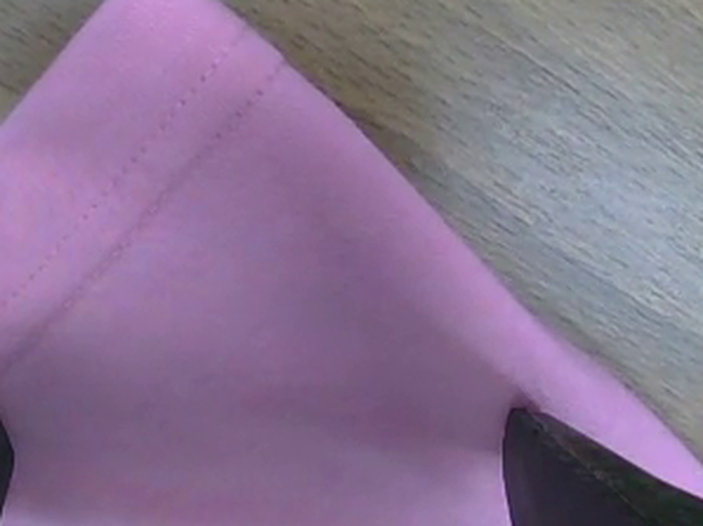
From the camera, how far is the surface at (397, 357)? Its depth is about 14.9 cm.
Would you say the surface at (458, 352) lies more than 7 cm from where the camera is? yes
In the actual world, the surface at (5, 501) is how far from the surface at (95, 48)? I get 7.5 cm.
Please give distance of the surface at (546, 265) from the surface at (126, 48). About 7.4 cm.
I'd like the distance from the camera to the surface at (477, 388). It's 15.3 cm away.
